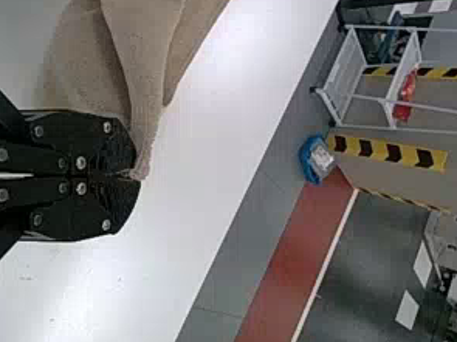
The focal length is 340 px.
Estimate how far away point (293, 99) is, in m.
2.050
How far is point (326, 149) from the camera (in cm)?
224.5
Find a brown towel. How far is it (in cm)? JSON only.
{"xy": [130, 33], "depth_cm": 33.0}
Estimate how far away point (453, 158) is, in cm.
195.8
